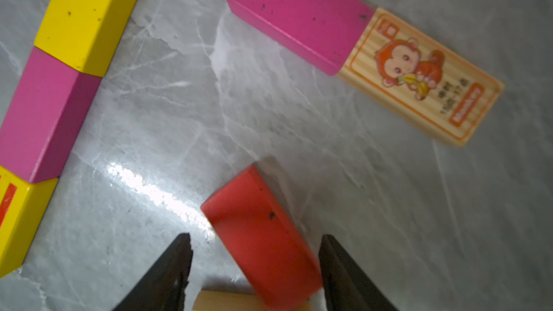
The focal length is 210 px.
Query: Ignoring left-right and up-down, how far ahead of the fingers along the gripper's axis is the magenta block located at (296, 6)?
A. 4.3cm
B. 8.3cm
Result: A
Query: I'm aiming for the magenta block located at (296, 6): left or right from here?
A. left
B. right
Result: B
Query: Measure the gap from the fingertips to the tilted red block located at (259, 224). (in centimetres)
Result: 0.9cm
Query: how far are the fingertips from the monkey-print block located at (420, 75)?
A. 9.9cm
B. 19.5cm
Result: A
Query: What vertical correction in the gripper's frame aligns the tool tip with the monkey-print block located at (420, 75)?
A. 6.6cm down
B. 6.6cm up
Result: B
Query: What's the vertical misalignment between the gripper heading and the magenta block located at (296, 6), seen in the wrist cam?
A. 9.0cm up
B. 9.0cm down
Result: A
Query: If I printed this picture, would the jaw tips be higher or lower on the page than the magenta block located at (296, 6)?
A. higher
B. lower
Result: B
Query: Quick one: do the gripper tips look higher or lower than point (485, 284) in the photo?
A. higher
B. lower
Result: A
